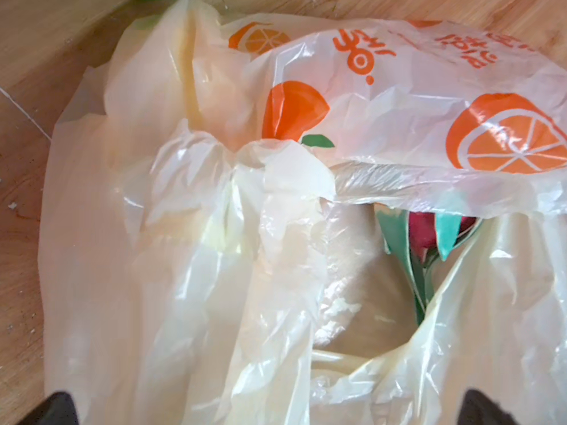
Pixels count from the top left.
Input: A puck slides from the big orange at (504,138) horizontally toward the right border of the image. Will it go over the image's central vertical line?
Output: No.
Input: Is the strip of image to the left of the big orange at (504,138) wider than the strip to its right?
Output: Yes.
